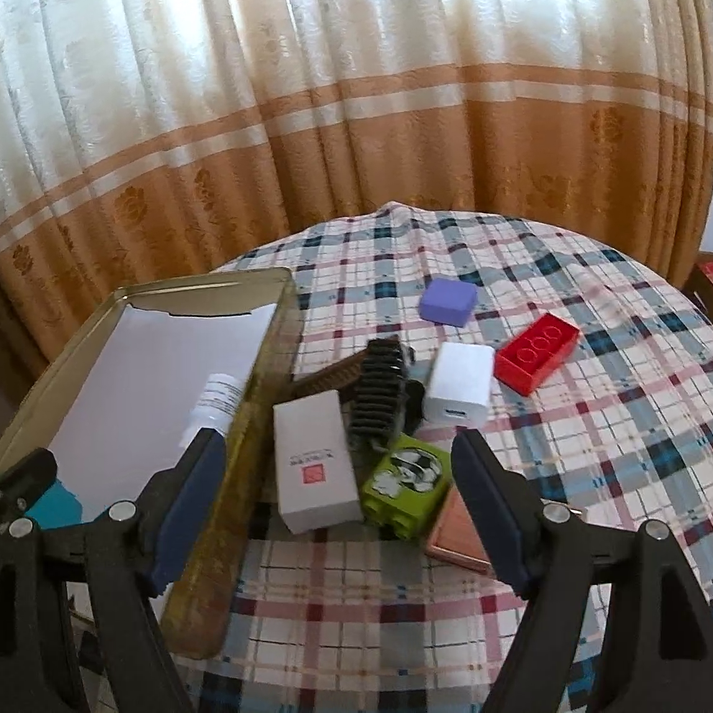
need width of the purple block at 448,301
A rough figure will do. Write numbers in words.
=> Four centimetres
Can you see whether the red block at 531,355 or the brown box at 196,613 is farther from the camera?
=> The red block
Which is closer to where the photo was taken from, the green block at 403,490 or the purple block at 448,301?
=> The green block
